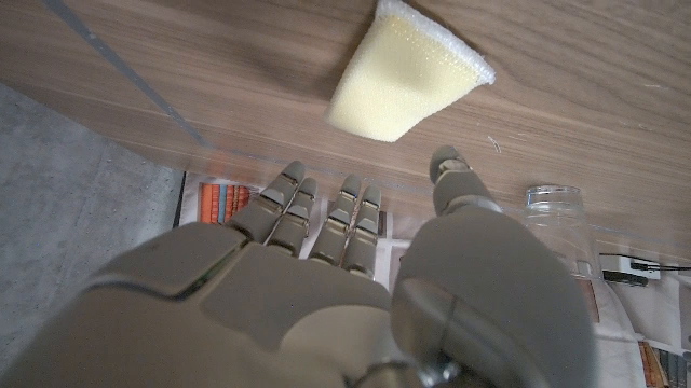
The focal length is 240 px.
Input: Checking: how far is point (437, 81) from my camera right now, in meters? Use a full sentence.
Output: Along the camera's viewing axis, point (437, 81) is 0.145 meters out.
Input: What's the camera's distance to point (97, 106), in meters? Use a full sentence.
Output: Relative to the camera, point (97, 106) sits at a depth of 0.322 meters.
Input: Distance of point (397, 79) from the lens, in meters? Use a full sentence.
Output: Point (397, 79) has a depth from the camera of 0.151 meters.
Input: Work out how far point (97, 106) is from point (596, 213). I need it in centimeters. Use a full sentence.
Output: Point (97, 106) and point (596, 213) sit about 76.8 centimeters from each other.
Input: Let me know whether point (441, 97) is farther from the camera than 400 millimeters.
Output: No.
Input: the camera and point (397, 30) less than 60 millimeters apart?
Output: No.
